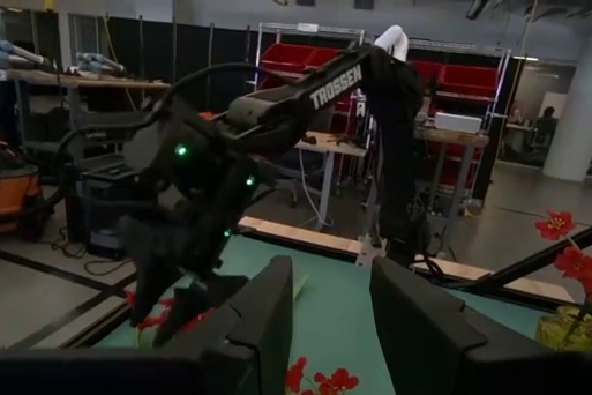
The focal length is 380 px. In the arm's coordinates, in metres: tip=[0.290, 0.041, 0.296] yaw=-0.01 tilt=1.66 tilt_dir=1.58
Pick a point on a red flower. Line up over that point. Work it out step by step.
Red flower: at (557, 225)
Where the gripper would land: below the picture
Error right in the picture: about 0.251 m
Error up in the picture: about 0.258 m
Picture right, in the arm's axes = (cos(yaw), sin(yaw)) = (cos(-0.01), sin(-0.01)) = (1.000, -0.010)
Picture up, in the arm's axes = (-sin(yaw), cos(yaw)) = (0.010, 1.000)
Move = error right * picture right + error up * picture up = 0.251 * (1.000, -0.010) + 0.258 * (0.010, 1.000) = (0.254, 0.255) m
New position = tip + move = (0.290, 0.041) + (0.254, 0.255) = (0.544, 0.296) m
Distance to move = sqrt(0.254^2 + 0.255^2) = 0.360 m
Lined up to begin with (within 0.02 m)? 0.360 >= 0.02, so no
